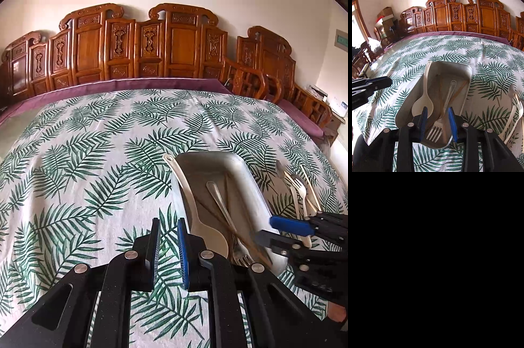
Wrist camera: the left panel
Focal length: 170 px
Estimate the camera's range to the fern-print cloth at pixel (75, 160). 29.9 centimetres
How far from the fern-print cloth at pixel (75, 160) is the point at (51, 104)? 44.3 centimetres
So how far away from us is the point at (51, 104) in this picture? 49.2 centimetres
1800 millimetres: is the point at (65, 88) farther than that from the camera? no
